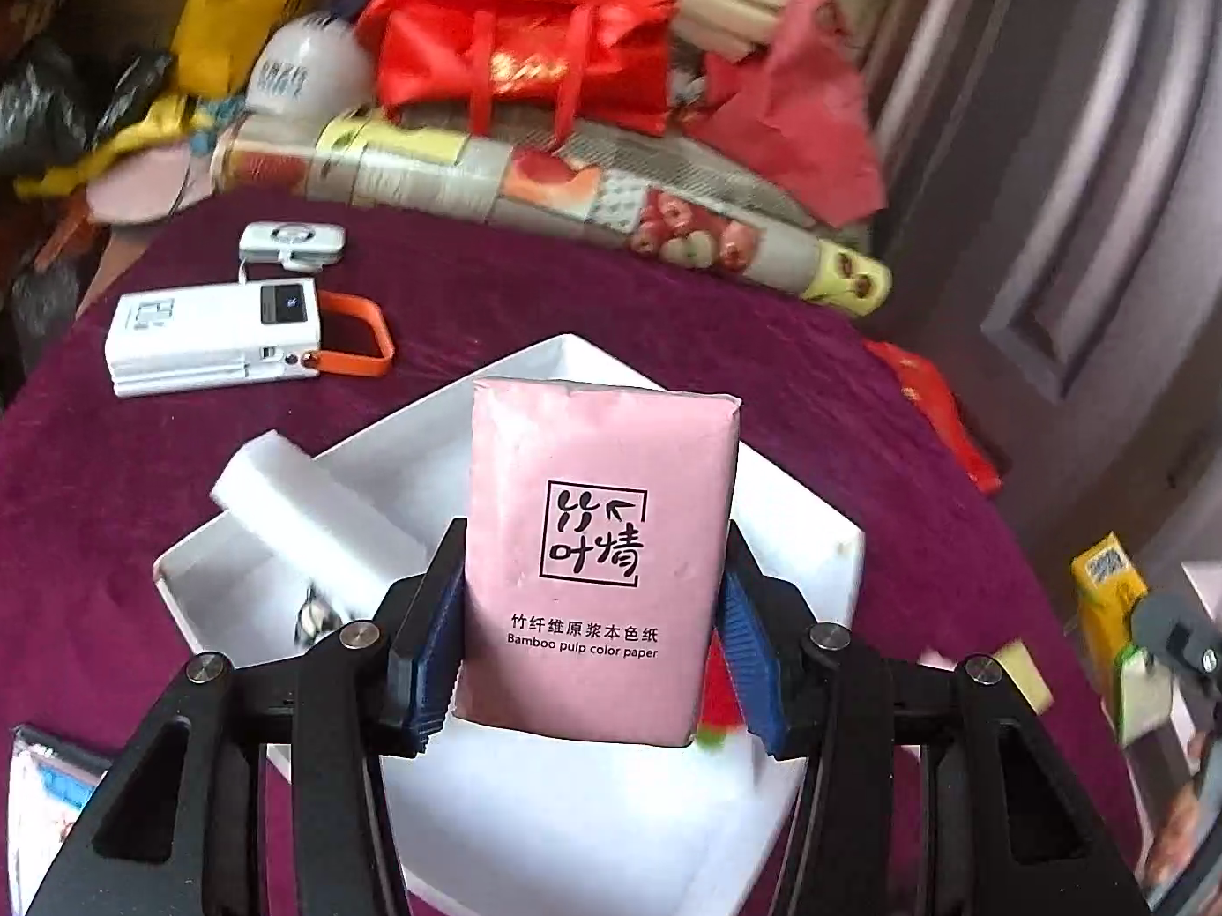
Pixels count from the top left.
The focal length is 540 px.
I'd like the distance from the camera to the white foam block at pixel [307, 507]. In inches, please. I'd say 7in.
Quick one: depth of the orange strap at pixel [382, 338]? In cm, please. That's 36cm.
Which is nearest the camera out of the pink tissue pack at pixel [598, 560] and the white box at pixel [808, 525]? The pink tissue pack, by the look of it.
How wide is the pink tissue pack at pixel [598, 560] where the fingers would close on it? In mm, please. roughly 45mm
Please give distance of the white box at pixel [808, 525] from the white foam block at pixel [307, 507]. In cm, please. It comes to 29cm.
